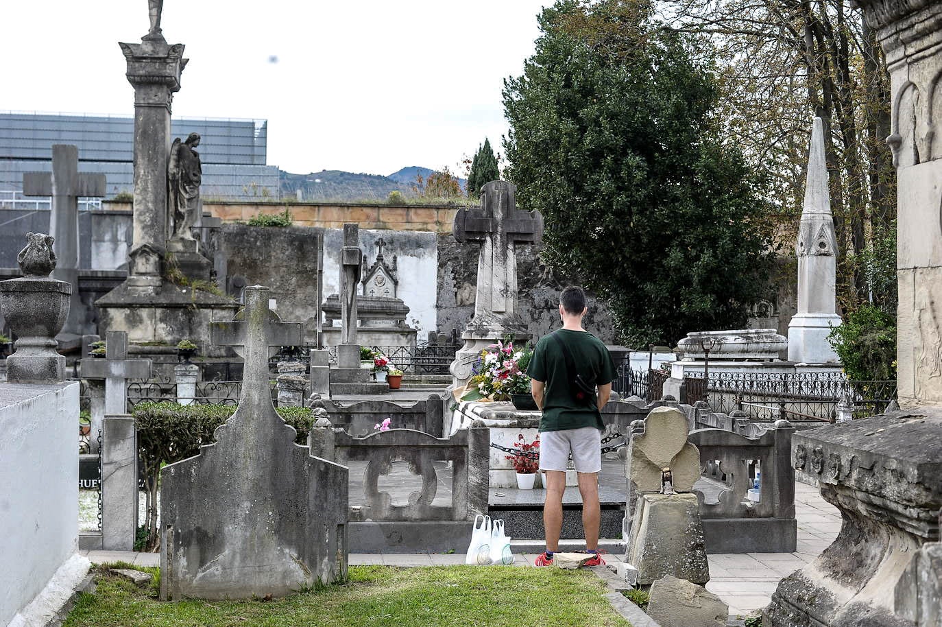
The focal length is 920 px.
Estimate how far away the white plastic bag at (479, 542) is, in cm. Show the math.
Opposite edges: (477, 514), (477, 565)
Actual size ≈ 33.9 cm
Size in the image = 565 − 514 = 51 px
Distance = focal length × actual size / size in the image = 920 × 33.9 / 51 = 611.5 cm
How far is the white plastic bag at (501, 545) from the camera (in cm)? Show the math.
Opposite edges: (495, 520), (503, 564)
Actual size ≈ 30.3 cm
Size in the image = √((503 − 495)² + (564 − 520)²) = 45 px
Distance = focal length × actual size / size in the image = 920 × 30.3 / 45 = 619.5 cm
